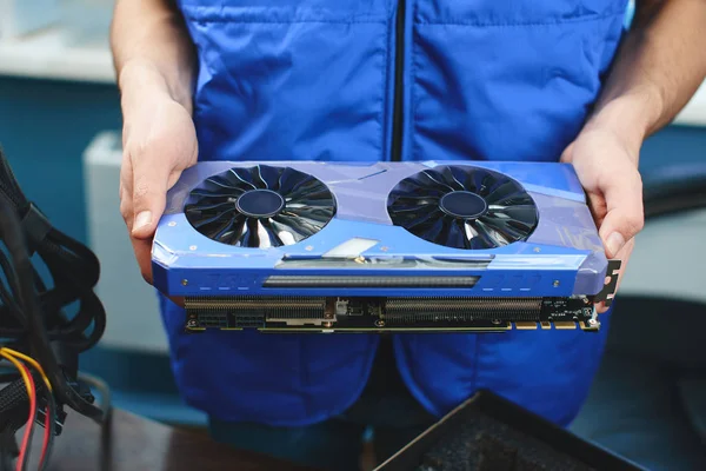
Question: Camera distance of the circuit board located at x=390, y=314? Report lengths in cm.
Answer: 66.4 cm

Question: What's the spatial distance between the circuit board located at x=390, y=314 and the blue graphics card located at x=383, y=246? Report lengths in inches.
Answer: 1.7 in

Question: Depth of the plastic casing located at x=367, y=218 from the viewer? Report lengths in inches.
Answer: 27.0 in

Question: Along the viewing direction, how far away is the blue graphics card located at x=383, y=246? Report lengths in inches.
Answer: 25.8 in

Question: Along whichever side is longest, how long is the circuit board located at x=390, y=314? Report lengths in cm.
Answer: 25.1 cm

